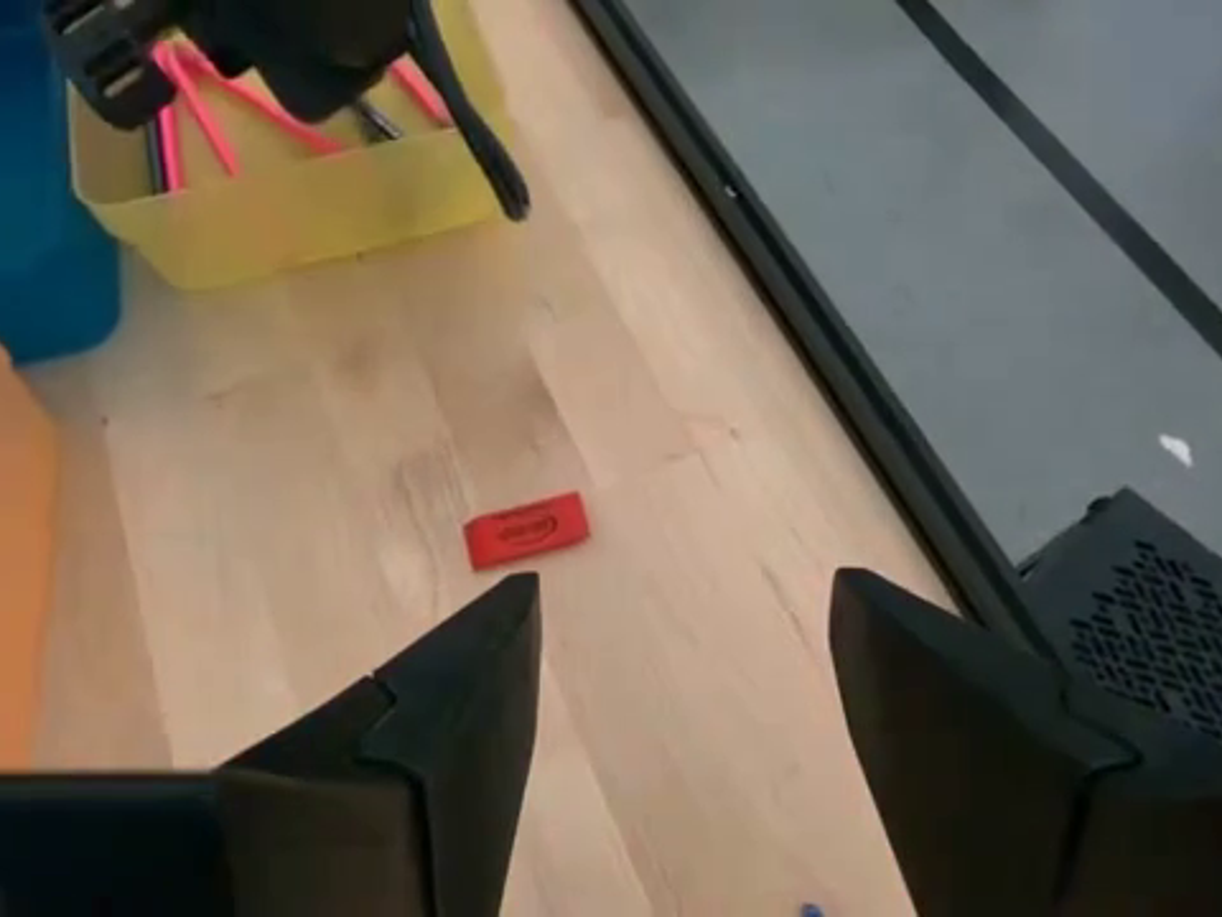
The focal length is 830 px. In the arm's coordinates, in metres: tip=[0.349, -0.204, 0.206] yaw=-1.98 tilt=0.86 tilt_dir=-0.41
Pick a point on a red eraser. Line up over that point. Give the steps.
Red eraser: pixel (525, 531)
Going straight down, the gripper lands at: (631, 799)
Error right in the image ≈ -0.042 m
Error up in the image ≈ 0.103 m
Image right, in the arm's axes = (cos(yaw), sin(yaw)) = (cos(-1.98), sin(-1.98)) = (-0.398, -0.917)
Image up, in the arm's axes = (-sin(yaw), cos(yaw)) = (0.917, -0.398)
Move = error right × image right + error up × image up = -0.042 × (-0.398, -0.917) + 0.103 × (0.917, -0.398) = (0.111, -0.002) m
Goal = tip + move = (0.349, -0.204) + (0.111, -0.002) = (0.460, -0.206) m
Distance to move = √(0.111² + (-0.002)²) = 0.111 m
Lined up already (within 0.02 m)? 0.111 ≥ 0.02, so no
